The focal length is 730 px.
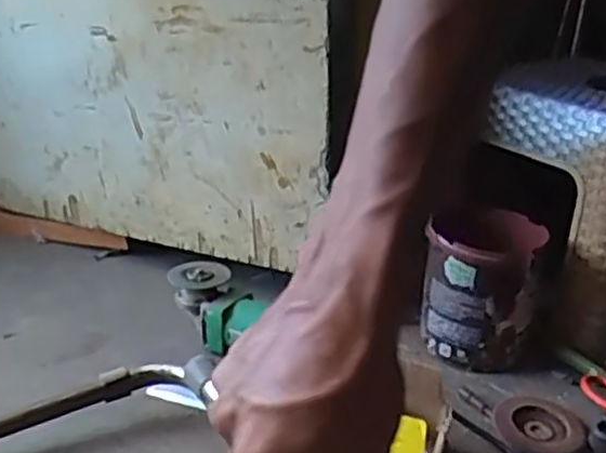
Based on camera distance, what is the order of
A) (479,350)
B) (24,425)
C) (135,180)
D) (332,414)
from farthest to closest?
(135,180) > (479,350) > (24,425) > (332,414)

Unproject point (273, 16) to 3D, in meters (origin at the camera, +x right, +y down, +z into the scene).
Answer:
(-0.034, -0.239, 0.841)

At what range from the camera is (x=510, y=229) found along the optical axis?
875 millimetres

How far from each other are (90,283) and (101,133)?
0.684ft

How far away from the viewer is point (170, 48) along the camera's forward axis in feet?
2.97

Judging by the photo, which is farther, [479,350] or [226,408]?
[479,350]

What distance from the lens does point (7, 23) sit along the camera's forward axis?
1011 mm

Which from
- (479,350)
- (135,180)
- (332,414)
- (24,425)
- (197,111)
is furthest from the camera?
(135,180)

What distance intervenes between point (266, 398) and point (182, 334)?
2.018ft

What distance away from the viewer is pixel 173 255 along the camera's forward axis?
1.04m

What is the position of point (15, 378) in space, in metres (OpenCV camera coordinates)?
(-0.316, 0.168, 0.813)

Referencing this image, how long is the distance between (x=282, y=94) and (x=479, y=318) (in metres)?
0.34

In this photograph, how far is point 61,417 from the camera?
725 mm

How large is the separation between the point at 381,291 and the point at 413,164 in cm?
5.8

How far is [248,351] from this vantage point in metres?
0.34

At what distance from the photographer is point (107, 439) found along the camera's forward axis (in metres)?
0.72

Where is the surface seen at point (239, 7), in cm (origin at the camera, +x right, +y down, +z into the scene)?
(-7.3, -25.4, 85.6)

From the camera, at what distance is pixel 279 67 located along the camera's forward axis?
2.791ft

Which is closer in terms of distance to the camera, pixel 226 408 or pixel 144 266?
pixel 226 408

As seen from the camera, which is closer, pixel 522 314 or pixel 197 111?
pixel 522 314

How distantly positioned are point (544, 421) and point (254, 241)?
418mm

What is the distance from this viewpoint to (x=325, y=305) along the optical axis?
318 mm

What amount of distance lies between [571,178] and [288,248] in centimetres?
35.5
